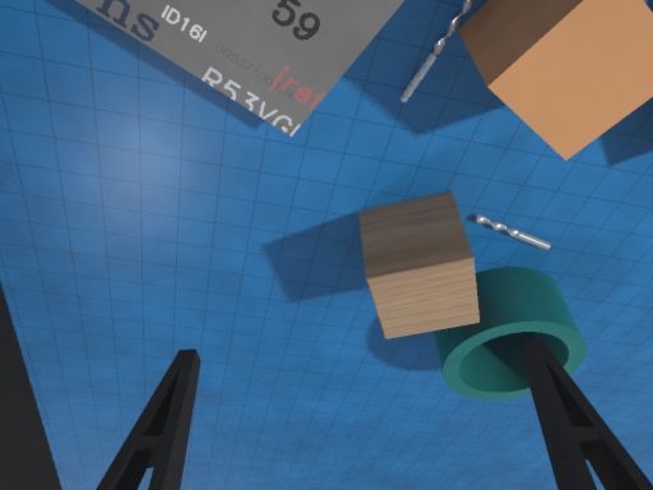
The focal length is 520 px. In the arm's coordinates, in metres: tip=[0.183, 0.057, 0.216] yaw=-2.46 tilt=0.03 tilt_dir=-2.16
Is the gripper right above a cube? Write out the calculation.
Cube: at (418, 266)
Where the gripper would land: (333, 58)
Error right in the picture ≈ 0.041 m
Error up in the picture ≈ -0.102 m
Picture right, in the arm's axes = (cos(yaw), sin(yaw)) = (cos(-2.46), sin(-2.46)) = (-0.777, -0.630)
Picture up, in the arm's axes = (-sin(yaw), cos(yaw)) = (0.630, -0.777)
Move = error right * picture right + error up * picture up = 0.041 * (-0.777, -0.630) + (-0.102) * (0.630, -0.777) = (-0.096, 0.053) m
New position = tip + move = (0.183, 0.057) + (-0.096, 0.053) = (0.087, 0.110) m
Distance to move = sqrt((-0.096)^2 + 0.053^2) = 0.110 m
Lined up (within 0.02 m)? 0.110 >= 0.02, so no
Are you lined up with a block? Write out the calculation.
Block: at (565, 63)
Where the gripper would land: (333, 58)
Error right in the picture ≈ 0.088 m
Error up in the picture ≈ 0.011 m
Picture right, in the arm's axes = (cos(yaw), sin(yaw)) = (cos(-2.46), sin(-2.46)) = (-0.777, -0.630)
Picture up, in the arm's axes = (-sin(yaw), cos(yaw)) = (0.630, -0.777)
Move = error right * picture right + error up * picture up = 0.088 * (-0.777, -0.630) + 0.011 * (0.630, -0.777) = (-0.061, -0.064) m
New position = tip + move = (0.183, 0.057) + (-0.061, -0.064) = (0.122, -0.007) m
Distance to move = sqrt((-0.061)^2 + (-0.064)^2) = 0.088 m
Lined up (within 0.02 m)? 0.088 >= 0.02, so no
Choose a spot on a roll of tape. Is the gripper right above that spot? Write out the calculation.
Roll of tape: at (501, 314)
Where the gripper would land: (333, 58)
Error right in the picture ≈ 0.104 m
Error up in the picture ≈ -0.169 m
Picture right, in the arm's axes = (cos(yaw), sin(yaw)) = (cos(-2.46), sin(-2.46)) = (-0.777, -0.630)
Picture up, in the arm's axes = (-sin(yaw), cos(yaw)) = (0.630, -0.777)
Move = error right * picture right + error up * picture up = 0.104 * (-0.777, -0.630) + (-0.169) * (0.630, -0.777) = (-0.187, 0.066) m
New position = tip + move = (0.183, 0.057) + (-0.187, 0.066) = (-0.004, 0.123) m
Distance to move = sqrt((-0.187)^2 + 0.066^2) = 0.198 m
Lined up (within 0.02 m)? 0.198 >= 0.02, so no
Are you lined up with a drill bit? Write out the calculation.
Drill bit: at (435, 52)
Where the gripper would land: (333, 58)
Error right in the picture ≈ 0.050 m
Error up in the picture ≈ -0.007 m
Picture right, in the arm's axes = (cos(yaw), sin(yaw)) = (cos(-2.46), sin(-2.46)) = (-0.777, -0.630)
Picture up, in the arm's axes = (-sin(yaw), cos(yaw)) = (0.630, -0.777)
Move = error right * picture right + error up * picture up = 0.050 * (-0.777, -0.630) + (-0.007) * (0.630, -0.777) = (-0.043, -0.026) m
New position = tip + move = (0.183, 0.057) + (-0.043, -0.026) = (0.140, 0.031) m
Distance to move = sqrt((-0.043)^2 + (-0.026)^2) = 0.050 m
Lined up (within 0.02 m)? 0.050 >= 0.02, so no
